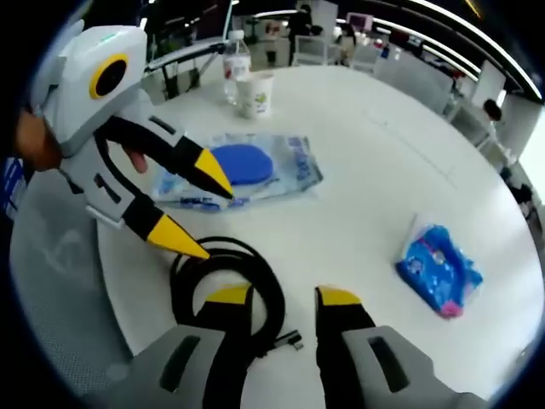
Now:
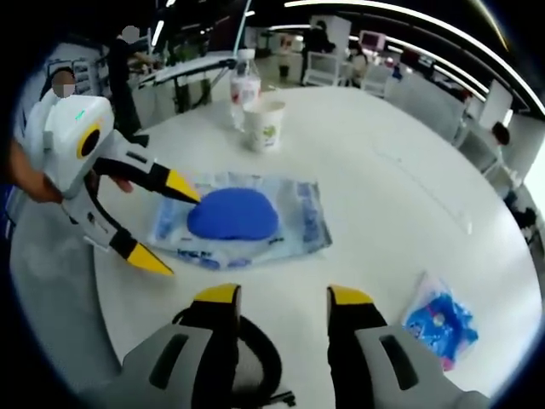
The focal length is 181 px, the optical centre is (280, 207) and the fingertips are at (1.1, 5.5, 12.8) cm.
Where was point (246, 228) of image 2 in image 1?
[243, 174]
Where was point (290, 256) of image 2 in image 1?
[285, 194]
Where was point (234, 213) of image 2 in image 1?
[232, 163]
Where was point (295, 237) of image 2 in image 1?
[290, 177]
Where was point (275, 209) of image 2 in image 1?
[269, 157]
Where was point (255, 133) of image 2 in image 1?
[248, 100]
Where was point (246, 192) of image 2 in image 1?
[242, 146]
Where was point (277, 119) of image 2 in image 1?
[267, 87]
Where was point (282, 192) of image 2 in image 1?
[275, 144]
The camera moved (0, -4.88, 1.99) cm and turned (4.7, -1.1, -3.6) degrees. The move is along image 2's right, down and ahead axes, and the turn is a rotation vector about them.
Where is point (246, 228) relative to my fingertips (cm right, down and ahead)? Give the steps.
Same point in image 1: (243, 174)
Lens distortion: small
With the camera's turn undone = (243, 174) rotated by (-4.7, 1.1, 3.6) degrees = (249, 187)
Parallax in y = 187 - 228 = -41 px
Pixels from centre = 187 - 207 = -20 px
Depth = (focal length * move down - pixels from centre * move ahead) / parallax = (181 * (-4.88) - (-20) * 1.99) / (-41) = (-883.28 - (-39.8)) / (-41) = -843.48 / (-41) = 20.6 cm
Right of the camera ~ -4.0 cm
Down from the camera ~ 2.5 cm
From the fingertips = (right, down, depth) - fingertips = (-4.0, 2.5, 20.6) - (1.1, 5.5, 12.8) = (-5.1, -3.0, 7.8) cm
Would the fingertips close on that exact spot? no
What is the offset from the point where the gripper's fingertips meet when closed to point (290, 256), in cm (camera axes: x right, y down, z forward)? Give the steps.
Same point in image 1: (285, 194)
Lens distortion: small
With the camera's turn undone = (285, 194) rotated by (-4.7, 1.1, 3.6) degrees = (289, 209)
Parallax in y = 209 - 256 = -47 px
Pixels from centre = 209 - 207 = 2 px
Depth = (focal length * move down - pixels from centre * move ahead) / parallax = (181 * (-4.88) - 2 * 1.99) / (-47) = (-883.28 - 3.98) / (-47) = -887.26 / (-47) = 18.9 cm
Right of the camera ~ 1.0 cm
Down from the camera ~ 5.3 cm
From the fingertips = (right, down, depth) - fingertips = (1.0, 5.3, 18.9) - (1.1, 5.5, 12.8) = (-0.1, -0.2, 6.1) cm
Would the fingertips close on that exact spot? no
